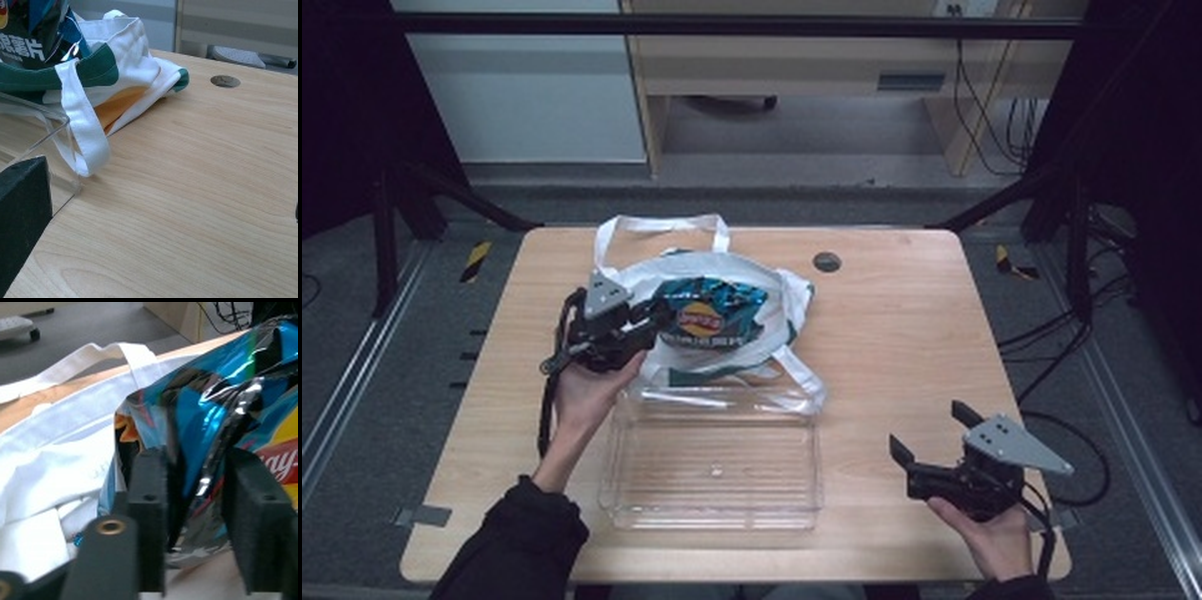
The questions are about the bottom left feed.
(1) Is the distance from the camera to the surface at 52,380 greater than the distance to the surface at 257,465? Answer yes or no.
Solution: yes
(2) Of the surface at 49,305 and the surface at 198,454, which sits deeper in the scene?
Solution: the surface at 49,305
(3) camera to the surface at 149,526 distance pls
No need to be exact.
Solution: approx. 77 mm
